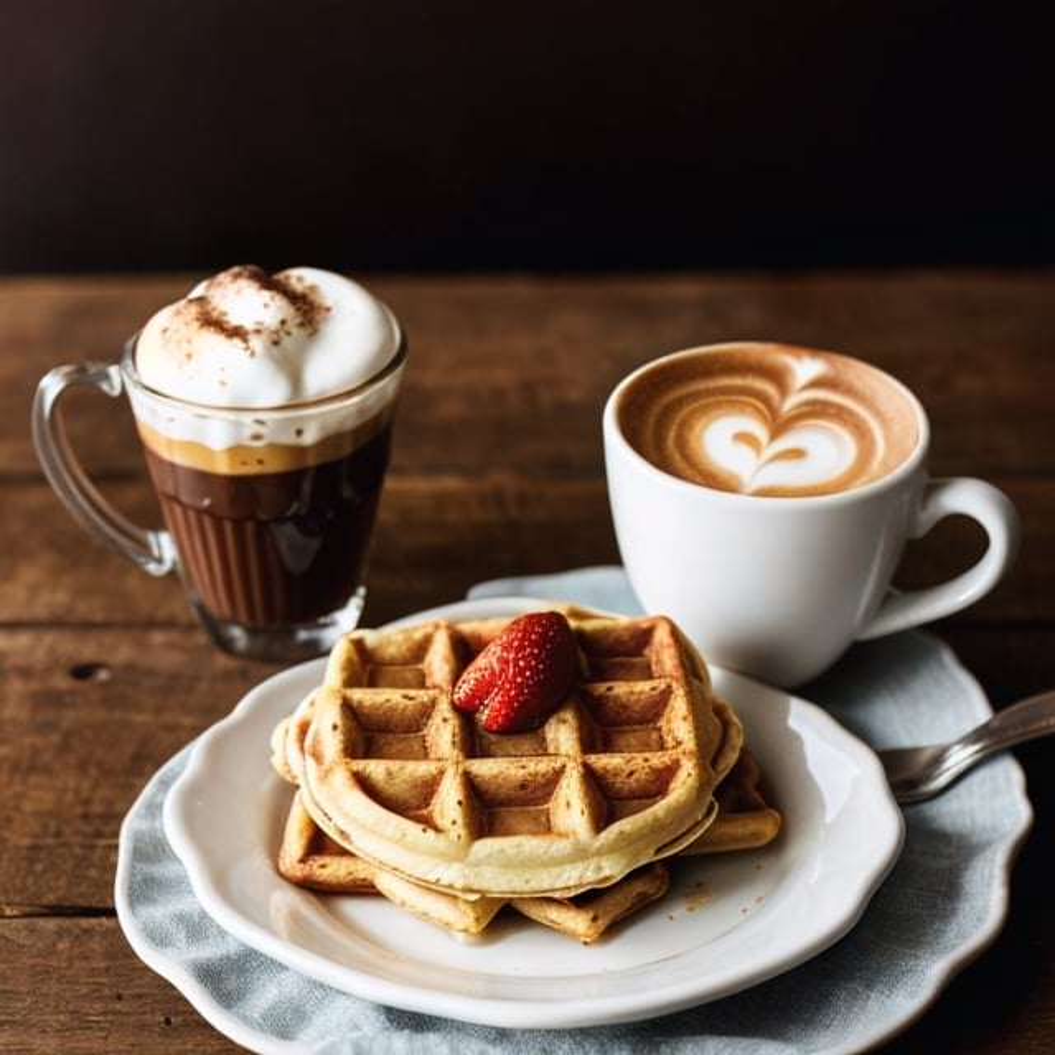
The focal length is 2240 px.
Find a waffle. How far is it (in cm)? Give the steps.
Location: (510, 783)
Endpoints: (276, 764), (737, 754)
Span in pixels = √((737 - 276)² + (764 - 754)²) = 461 px
Real span ≈ 12.7 cm
Distance from the camera = focal length · real span / span in pixels = 2240 · 12.7 / 461 = 61.7 cm
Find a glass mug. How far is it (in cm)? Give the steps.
Location: (243, 503)
Endpoints: (35, 414), (368, 556)
Span in pixels = √((368 - 35)² + (556 - 414)²) = 362 px
Real span ≈ 11.9 cm
Distance from the camera = focal length · real span / span in pixels = 2240 · 11.9 / 362 = 73.6 cm
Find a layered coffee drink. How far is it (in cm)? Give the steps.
Location: (267, 439)
Endpoints: (244, 650), (267, 274)
Span in pixels = √((267 - 244)² + (650 - 274)²) = 377 px
Real span ≈ 12.0 cm
Distance from the camera = focal length · real span / span in pixels = 2240 · 12.0 / 377 = 71.3 cm
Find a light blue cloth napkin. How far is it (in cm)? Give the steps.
Location: (744, 1022)
Endpoints: (157, 970), (1021, 838)
Span in pixels = √((1021 - 157)² + (970 - 838)²) = 874 px
Real span ≈ 23.5 cm
Distance from the camera = focal length · real span / span in pixels = 2240 · 23.5 / 874 = 60.2 cm
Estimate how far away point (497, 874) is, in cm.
59.2
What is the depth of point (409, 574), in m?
0.80
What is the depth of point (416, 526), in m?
0.83
